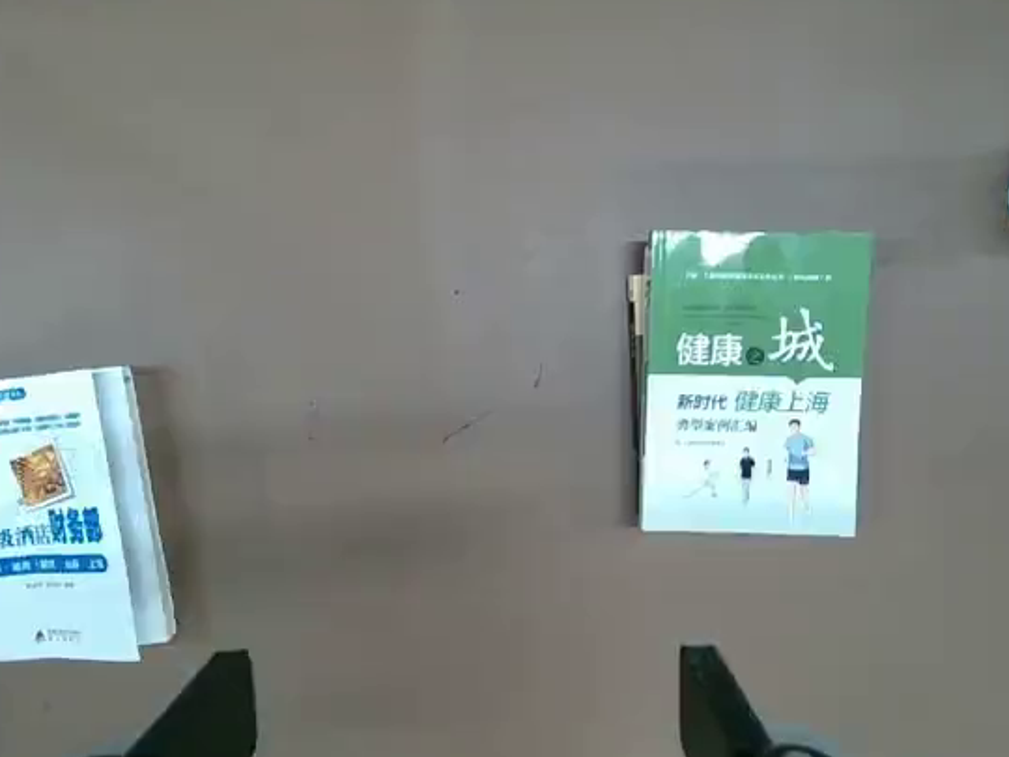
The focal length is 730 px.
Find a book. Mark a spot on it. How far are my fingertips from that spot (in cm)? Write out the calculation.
Where the fingertips would meet: pixel (472, 651), depth ~ 15.6 cm
Book: pixel (43, 468), depth ~ 58.7 cm
Ahead = object depth - fingertip depth = 58.7 - 15.6 = 43.1 cm
Right of the fingertips ~ -37.4 cm
Down from the fingertips ~ 0.3 cm
Straight-line distance = sqrt(ahead**2 + right**2 + down**2) = sqrt(43.1**2 + (-37.4)**2 + 0.3**2) = 57.1 cm
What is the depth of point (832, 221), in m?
0.599
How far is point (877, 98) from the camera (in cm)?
58.9
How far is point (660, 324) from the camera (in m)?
0.574
